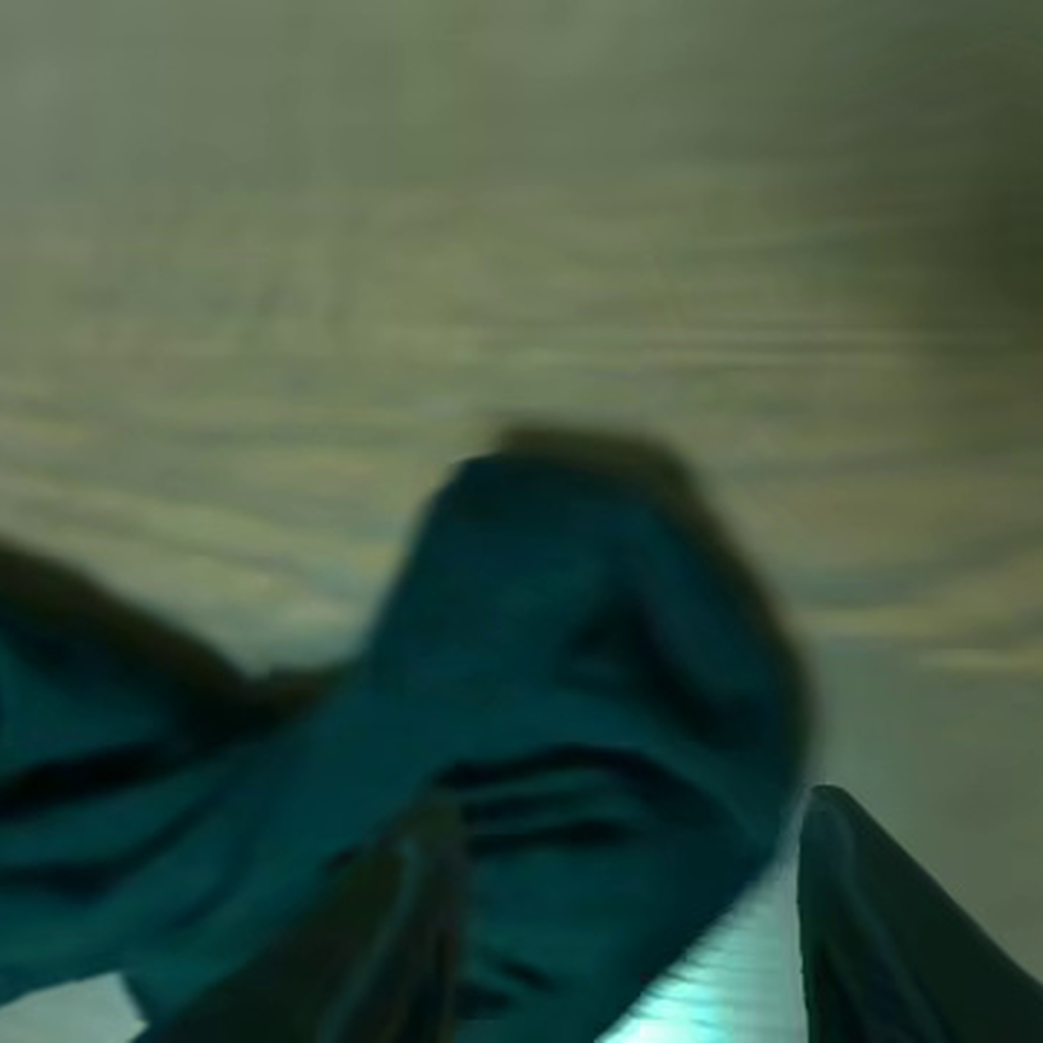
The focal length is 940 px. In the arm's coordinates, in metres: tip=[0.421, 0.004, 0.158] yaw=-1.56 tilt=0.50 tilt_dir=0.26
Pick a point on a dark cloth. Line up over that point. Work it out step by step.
Dark cloth: at (13, 824)
Where the gripper would land: (712, 680)
Offset right in the image ≈ -0.209 m
Offset up in the image ≈ -0.048 m
Image right, in the arm's axes = (cos(yaw), sin(yaw)) = (cos(-1.56), sin(-1.56)) = (0.011, -1.000)
Image up, in the arm's axes = (-sin(yaw), cos(yaw)) = (1.000, 0.011)
Move = offset right × image right + offset up × image up = -0.209 × (0.011, -1.000) + (-0.048) × (1.000, 0.011) = (-0.050, 0.208) m
Goal = tip + move = (0.421, 0.004) + (-0.050, 0.208) = (0.371, 0.212) m
Length of the move = √((-0.050)² + 0.208²) = 0.214 m
Already lined up (within 0.02 m)? 0.214 ≥ 0.02, so no
